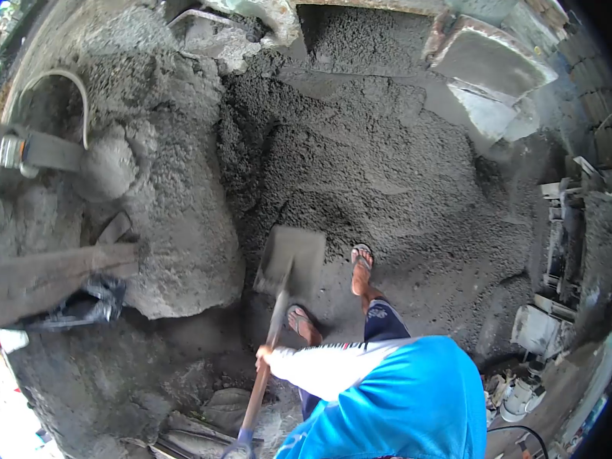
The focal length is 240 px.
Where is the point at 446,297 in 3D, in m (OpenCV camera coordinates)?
(0.845, 0.398, 1.179)

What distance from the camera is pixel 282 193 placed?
3.421 ft

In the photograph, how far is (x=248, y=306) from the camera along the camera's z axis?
1.241m

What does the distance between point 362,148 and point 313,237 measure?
1.353ft

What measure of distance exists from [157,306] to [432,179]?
1201 millimetres

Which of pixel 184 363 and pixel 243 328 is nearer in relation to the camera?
pixel 184 363

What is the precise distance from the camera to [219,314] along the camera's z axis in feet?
3.808

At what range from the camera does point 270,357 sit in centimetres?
60.5

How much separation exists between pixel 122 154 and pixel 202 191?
0.313 metres

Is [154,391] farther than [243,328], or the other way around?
[243,328]

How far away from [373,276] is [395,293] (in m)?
0.179

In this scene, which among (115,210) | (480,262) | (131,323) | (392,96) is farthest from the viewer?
(480,262)

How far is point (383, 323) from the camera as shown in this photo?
664mm

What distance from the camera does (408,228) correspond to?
104.4 centimetres

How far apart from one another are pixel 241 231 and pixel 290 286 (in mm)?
342

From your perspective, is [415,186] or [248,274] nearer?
[415,186]

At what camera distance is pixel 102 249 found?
17.83 inches

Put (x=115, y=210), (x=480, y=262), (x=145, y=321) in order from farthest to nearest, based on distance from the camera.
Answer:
(x=480, y=262) → (x=145, y=321) → (x=115, y=210)

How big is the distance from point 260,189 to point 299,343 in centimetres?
81.6

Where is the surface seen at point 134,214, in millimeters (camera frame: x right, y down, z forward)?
(-523, -48, 582)

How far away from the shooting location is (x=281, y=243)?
3.038ft

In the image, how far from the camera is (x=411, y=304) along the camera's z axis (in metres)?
1.206

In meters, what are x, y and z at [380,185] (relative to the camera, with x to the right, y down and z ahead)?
(0.331, -0.194, 0.992)
